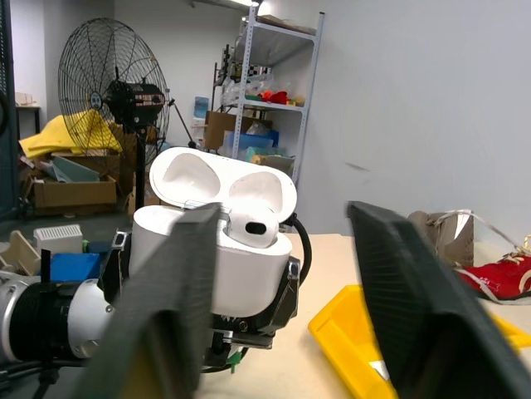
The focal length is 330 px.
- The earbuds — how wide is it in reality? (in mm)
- I'd say 24 mm.
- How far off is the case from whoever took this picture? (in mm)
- Approximately 150 mm.
